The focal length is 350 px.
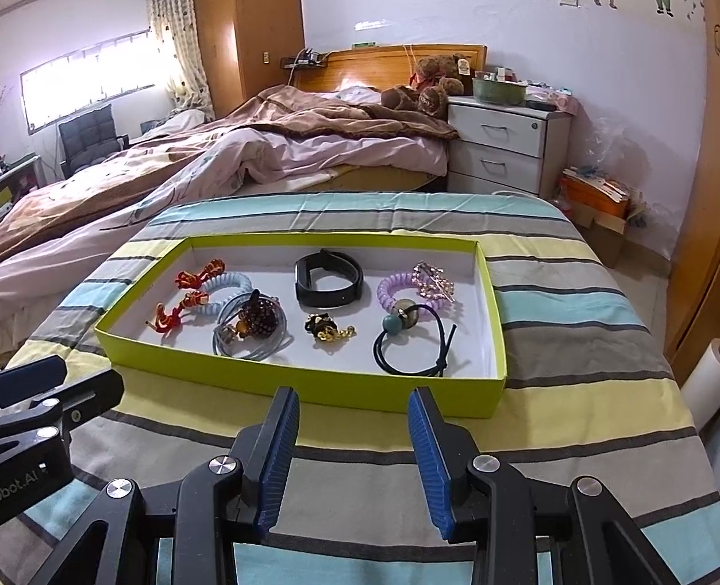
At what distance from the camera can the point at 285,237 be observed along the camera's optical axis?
31.0 cm

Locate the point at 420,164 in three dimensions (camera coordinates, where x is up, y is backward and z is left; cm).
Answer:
(45.1, -117.5, -21.2)

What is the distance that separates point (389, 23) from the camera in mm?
1646

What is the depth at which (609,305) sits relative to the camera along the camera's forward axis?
0.247m

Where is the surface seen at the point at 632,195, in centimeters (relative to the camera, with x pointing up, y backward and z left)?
(42.7, -113.0, -115.5)

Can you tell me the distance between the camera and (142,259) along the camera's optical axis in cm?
36.0

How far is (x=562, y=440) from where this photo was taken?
6.36 inches

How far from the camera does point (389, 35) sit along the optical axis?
5.553ft

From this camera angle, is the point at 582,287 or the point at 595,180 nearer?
the point at 582,287

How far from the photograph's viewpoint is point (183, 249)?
318mm

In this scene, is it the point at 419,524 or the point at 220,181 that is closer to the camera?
the point at 419,524

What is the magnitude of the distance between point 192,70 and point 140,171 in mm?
1846

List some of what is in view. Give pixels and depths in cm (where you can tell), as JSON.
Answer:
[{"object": "brown-and-pink quilt", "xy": [216, 158], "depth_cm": 74.2}, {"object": "white drawer nightstand", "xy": [505, 144], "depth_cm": 110.6}, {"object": "brown teddy bear", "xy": [431, 77], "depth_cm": 133.2}, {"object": "tall orange-brown wooden wardrobe", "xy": [247, 15], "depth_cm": 177.0}, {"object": "wooden headboard", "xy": [387, 64], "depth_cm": 169.7}, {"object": "bright curtained window", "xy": [88, 77]}]

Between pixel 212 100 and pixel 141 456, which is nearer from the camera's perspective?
pixel 141 456

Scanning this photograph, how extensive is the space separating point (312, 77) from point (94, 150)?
165.4 cm

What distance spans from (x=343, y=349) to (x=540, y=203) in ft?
1.181

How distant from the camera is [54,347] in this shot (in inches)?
9.10

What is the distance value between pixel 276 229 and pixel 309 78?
2.257 m
